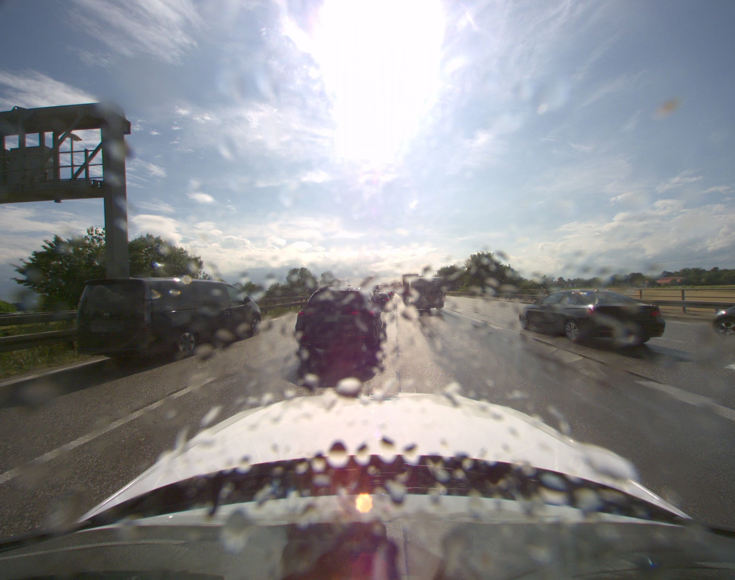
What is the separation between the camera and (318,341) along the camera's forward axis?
216 inches

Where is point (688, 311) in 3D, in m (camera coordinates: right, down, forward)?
(15.58, 1.11, 13.55)

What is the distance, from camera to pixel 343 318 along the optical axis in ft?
18.6

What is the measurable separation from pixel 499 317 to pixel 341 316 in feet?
35.9

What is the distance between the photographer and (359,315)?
5.62m

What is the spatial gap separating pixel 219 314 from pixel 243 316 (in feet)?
4.07

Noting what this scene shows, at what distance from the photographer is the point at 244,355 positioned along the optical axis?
6.81 metres

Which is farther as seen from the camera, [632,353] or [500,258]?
[500,258]

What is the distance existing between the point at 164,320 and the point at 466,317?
1252 cm

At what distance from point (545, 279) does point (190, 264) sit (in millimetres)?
55646

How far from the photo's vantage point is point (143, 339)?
18.4ft

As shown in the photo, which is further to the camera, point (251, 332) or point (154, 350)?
point (251, 332)

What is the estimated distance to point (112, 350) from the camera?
545 centimetres

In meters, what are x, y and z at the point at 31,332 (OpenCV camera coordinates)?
(-9.16, 1.18, 7.39)

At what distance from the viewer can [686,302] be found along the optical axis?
12.7m

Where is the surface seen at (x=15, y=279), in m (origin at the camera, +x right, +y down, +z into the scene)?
(-35.37, -0.91, 27.23)

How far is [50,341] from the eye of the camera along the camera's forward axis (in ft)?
20.9

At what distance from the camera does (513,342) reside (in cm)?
768

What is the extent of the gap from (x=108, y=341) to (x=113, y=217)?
6084 mm

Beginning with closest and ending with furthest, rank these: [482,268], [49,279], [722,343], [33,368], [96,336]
[96,336], [33,368], [722,343], [49,279], [482,268]

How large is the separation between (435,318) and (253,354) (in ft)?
32.3

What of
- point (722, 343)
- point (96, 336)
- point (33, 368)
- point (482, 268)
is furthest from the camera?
point (482, 268)

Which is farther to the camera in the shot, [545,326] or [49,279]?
[49,279]
